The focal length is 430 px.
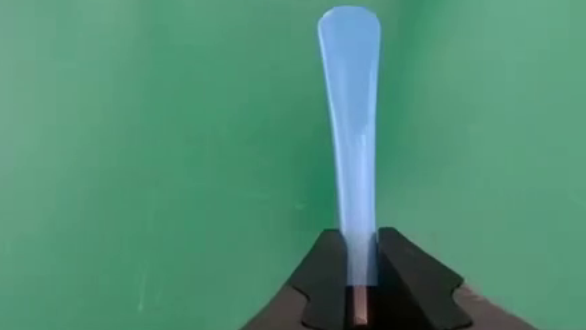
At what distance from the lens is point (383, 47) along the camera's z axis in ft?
0.83

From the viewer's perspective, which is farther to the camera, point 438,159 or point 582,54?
point 582,54

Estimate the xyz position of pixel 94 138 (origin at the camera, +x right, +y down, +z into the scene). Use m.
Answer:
(-0.095, -0.013, 0.212)

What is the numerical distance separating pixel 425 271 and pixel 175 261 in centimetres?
12.6

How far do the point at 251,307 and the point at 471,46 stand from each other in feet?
0.65

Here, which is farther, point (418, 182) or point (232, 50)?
point (232, 50)

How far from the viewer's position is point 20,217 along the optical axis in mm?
189

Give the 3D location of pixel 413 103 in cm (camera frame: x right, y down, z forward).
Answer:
(6.5, -3.3, 23.0)

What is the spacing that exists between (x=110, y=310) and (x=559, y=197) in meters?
0.20

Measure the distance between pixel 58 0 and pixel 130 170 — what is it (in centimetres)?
13.5

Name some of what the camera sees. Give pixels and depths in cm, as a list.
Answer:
- light blue handle [350,132]: 11.9 cm

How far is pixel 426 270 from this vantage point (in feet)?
0.26

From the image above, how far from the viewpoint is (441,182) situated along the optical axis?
0.20 metres

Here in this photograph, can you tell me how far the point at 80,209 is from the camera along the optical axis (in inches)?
7.54

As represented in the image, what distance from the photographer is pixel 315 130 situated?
21.9 cm

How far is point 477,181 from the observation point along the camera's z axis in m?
0.20

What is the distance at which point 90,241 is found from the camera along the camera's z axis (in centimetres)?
18.4
